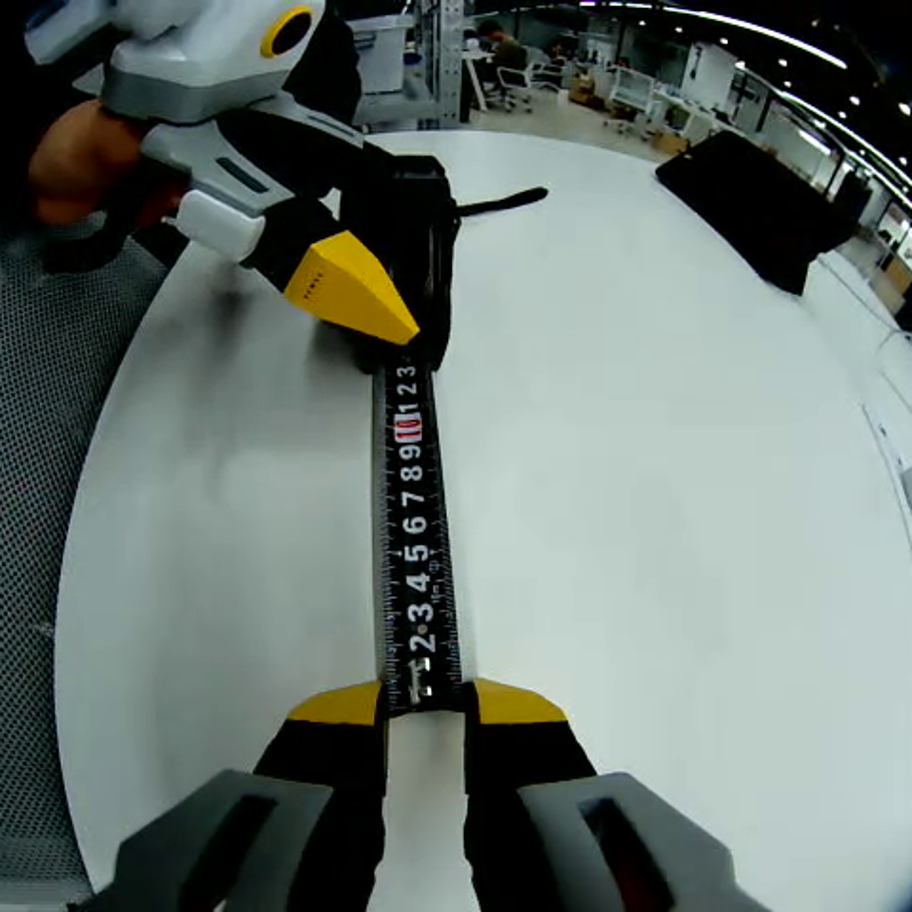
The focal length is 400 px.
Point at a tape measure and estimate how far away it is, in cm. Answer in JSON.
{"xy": [420, 654], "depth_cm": 10.9}
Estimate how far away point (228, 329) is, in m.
0.200
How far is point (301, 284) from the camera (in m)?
0.125
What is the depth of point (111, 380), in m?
0.206
